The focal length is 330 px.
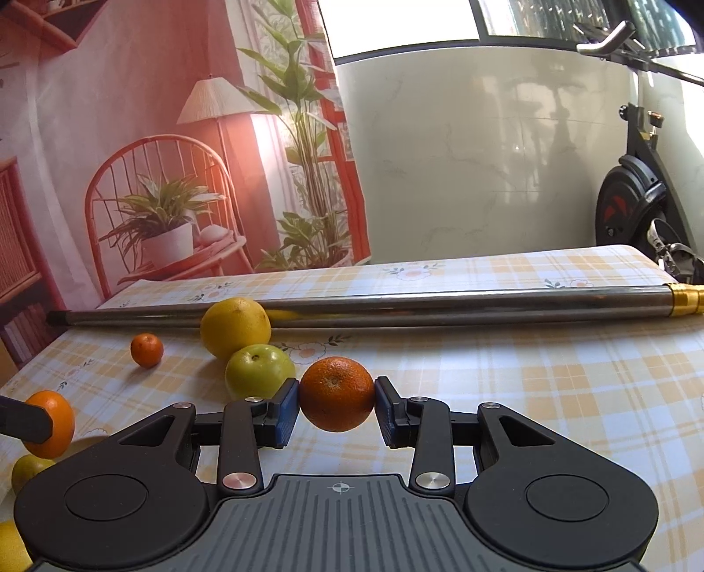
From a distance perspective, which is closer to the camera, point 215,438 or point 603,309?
point 215,438

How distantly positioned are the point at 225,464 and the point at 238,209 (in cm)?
89.6

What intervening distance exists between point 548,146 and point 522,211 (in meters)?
0.30

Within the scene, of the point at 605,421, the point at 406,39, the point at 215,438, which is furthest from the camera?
the point at 406,39

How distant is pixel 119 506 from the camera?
4.0 centimetres

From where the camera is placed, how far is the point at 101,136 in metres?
0.55

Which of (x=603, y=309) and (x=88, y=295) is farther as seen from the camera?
(x=88, y=295)

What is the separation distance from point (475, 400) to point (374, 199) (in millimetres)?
1207

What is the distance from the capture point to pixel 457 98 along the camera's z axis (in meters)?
1.01

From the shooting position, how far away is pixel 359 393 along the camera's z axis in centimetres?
13.3

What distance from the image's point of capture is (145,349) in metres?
0.28

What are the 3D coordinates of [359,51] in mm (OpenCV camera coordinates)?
(97, -1126, 1117)

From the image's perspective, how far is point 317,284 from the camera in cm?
39.7

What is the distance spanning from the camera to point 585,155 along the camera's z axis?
0.94 meters

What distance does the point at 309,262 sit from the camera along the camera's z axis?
3.532 ft

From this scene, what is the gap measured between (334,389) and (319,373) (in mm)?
10

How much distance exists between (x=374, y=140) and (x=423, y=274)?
1.02 m

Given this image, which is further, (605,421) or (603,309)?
(603,309)

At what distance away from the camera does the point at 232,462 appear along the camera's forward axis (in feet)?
0.21

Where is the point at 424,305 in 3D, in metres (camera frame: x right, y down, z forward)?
(0.068, -0.002, 0.252)

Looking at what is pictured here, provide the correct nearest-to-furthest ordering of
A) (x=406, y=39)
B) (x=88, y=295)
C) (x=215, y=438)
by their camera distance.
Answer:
(x=215, y=438) < (x=88, y=295) < (x=406, y=39)

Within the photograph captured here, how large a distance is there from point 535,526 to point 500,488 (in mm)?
12

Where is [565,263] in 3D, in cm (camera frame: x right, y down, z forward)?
(26.5, -5.1, 31.3)
